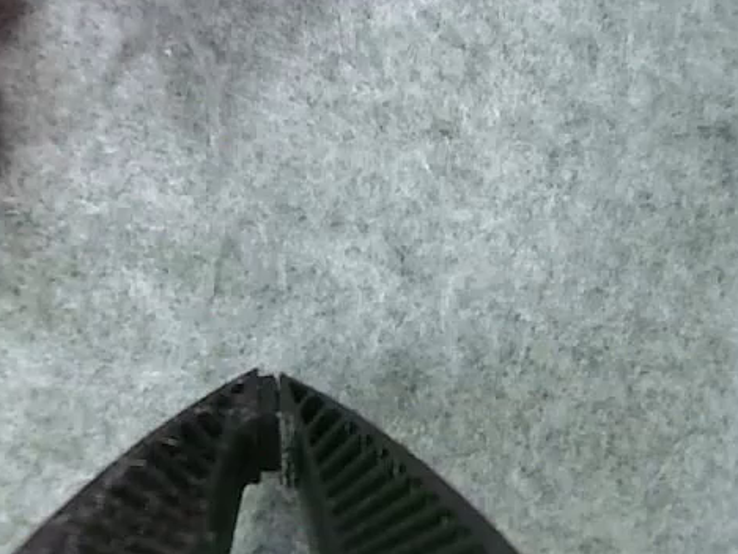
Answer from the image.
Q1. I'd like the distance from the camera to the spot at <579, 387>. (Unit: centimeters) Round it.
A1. ~15cm

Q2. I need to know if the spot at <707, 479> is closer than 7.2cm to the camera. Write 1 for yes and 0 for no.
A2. 0

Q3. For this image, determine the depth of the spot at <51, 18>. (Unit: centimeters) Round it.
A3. ~14cm

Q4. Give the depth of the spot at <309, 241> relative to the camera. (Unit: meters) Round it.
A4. ~0.14m

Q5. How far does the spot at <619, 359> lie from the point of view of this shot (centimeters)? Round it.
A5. ~15cm

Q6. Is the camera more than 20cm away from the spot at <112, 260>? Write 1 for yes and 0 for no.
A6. 0

